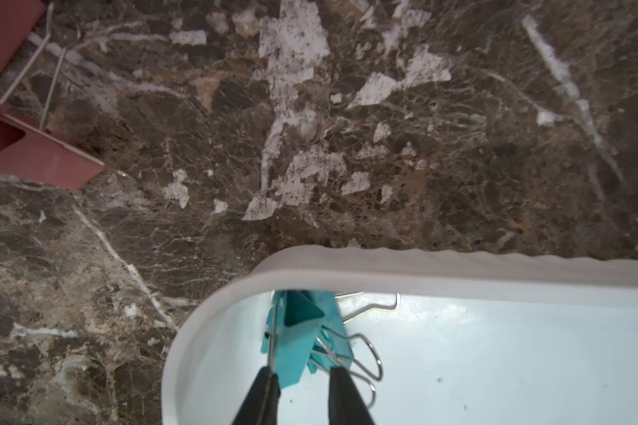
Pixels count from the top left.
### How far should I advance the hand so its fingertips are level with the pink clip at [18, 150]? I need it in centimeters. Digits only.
4.9

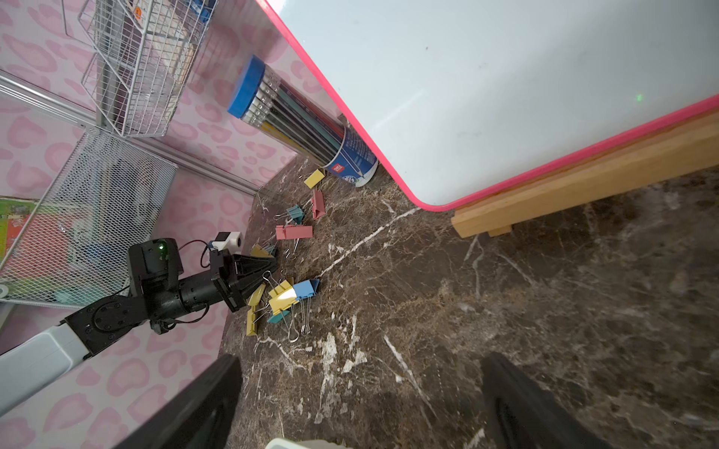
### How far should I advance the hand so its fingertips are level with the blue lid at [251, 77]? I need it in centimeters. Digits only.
24.1

